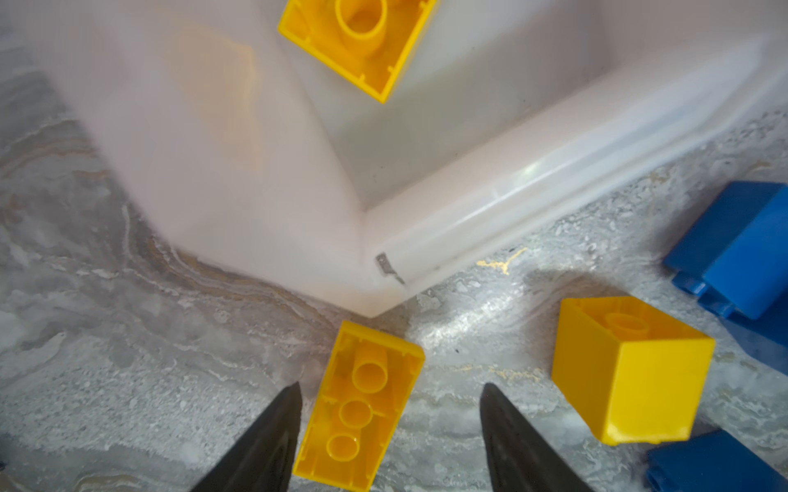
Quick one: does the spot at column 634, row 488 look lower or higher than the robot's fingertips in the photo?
Lower.

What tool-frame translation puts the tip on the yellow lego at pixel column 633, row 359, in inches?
Right: 3.2 in; up: 0.6 in; forward: 0.1 in.

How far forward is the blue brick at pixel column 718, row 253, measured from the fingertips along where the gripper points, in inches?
Approx. 1.0 in.

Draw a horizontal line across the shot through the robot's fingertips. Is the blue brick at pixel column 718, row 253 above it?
Yes.

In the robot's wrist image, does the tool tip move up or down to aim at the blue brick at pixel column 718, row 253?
Up.

